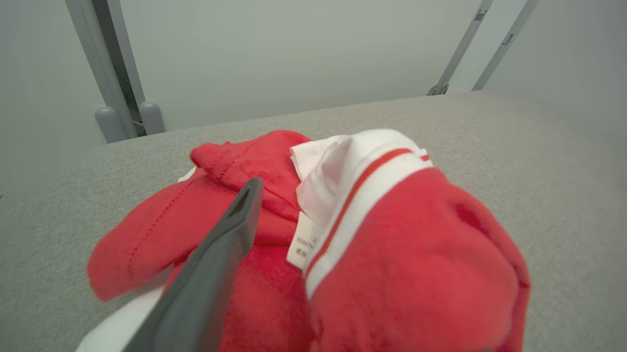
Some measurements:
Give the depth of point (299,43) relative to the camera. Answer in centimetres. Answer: 57.8
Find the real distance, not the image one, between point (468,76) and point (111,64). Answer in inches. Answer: 46.4
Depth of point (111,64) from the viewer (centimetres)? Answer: 42.5
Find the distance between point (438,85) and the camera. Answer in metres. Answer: 1.014
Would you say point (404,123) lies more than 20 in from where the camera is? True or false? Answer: False.
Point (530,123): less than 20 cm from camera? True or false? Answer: False.
